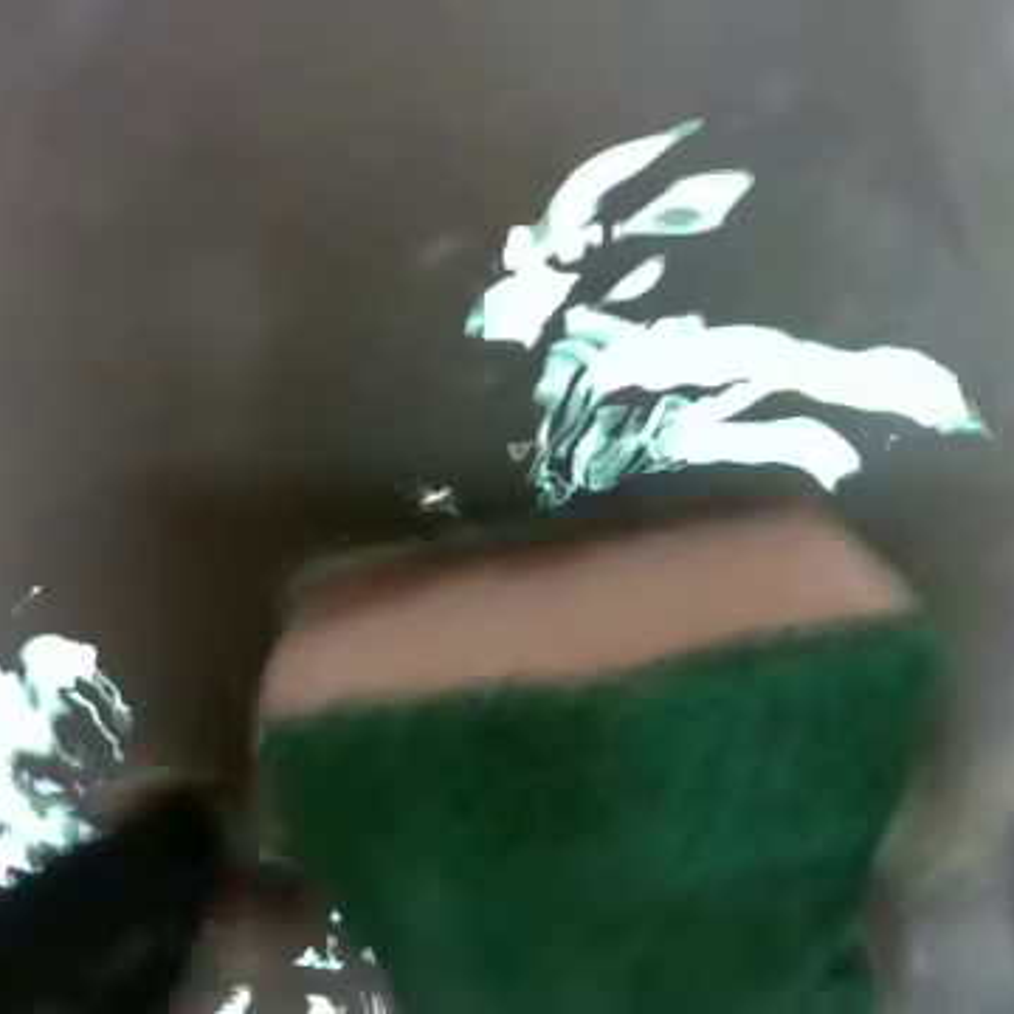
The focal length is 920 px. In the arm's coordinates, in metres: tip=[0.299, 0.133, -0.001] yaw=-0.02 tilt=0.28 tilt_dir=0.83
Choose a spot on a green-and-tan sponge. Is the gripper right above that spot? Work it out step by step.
Green-and-tan sponge: at (595, 747)
Where the gripper would land: (601, 794)
Offset right in the picture ≈ -0.005 m
Offset up in the picture ≈ 0.021 m
Picture right, in the arm's axes = (cos(yaw), sin(yaw)) = (cos(-0.02), sin(-0.02)) = (1.000, -0.020)
Picture up, in the arm's axes = (-sin(yaw), cos(yaw)) = (0.020, 1.000)
Move = offset right × picture right + offset up × picture up = -0.005 × (1.000, -0.020) + 0.021 × (0.020, 1.000) = (-0.005, 0.021) m
Goal = tip + move = (0.299, 0.133) + (-0.005, 0.021) = (0.294, 0.154) m
Distance to move = √((-0.005)² + 0.021²) = 0.022 m
Lined up (within 0.02 m)? 0.022 ≥ 0.02, so no
